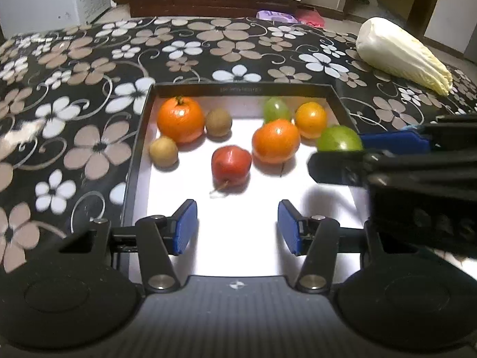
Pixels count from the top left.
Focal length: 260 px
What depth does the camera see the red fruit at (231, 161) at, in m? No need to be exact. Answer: 0.18
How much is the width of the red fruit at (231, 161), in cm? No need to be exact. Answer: 3
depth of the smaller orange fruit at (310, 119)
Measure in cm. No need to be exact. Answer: 23
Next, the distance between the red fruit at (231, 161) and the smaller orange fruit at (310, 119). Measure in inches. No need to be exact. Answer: 4
